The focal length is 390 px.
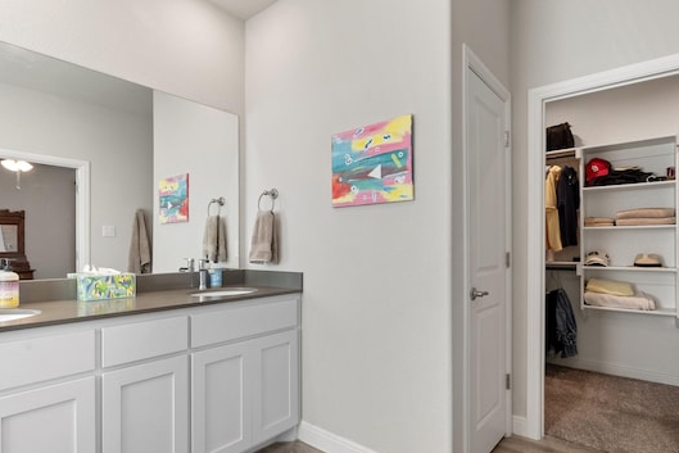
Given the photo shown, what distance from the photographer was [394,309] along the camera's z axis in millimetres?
1838

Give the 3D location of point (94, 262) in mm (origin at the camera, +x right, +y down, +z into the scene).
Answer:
(-1235, 183, 1939)

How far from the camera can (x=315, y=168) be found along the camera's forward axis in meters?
2.20

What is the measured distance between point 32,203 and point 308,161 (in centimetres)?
134

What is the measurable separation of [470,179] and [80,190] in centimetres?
191

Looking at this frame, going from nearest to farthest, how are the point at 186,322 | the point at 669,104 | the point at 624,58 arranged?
the point at 186,322
the point at 624,58
the point at 669,104

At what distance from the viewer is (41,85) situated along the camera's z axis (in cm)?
182

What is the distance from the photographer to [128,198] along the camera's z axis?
2.13 meters

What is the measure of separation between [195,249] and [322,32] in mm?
1487

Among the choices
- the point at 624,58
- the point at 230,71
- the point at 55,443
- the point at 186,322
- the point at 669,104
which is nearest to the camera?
the point at 55,443

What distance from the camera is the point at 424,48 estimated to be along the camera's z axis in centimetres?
178

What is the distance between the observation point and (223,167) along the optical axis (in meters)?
2.54

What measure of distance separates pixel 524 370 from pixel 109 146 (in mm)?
2651

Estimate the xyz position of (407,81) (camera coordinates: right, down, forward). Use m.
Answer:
(0.32, -0.68, 1.84)

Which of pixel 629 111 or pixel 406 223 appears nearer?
pixel 406 223

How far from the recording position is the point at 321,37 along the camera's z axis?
2.22 meters

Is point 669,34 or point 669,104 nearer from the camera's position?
point 669,34

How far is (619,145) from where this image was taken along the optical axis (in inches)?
127

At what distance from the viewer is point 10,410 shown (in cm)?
122

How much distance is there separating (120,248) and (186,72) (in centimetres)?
109

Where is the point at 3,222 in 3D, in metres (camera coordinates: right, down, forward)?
(-1.47, -0.01, 1.69)

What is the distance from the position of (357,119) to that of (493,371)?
1.54 meters
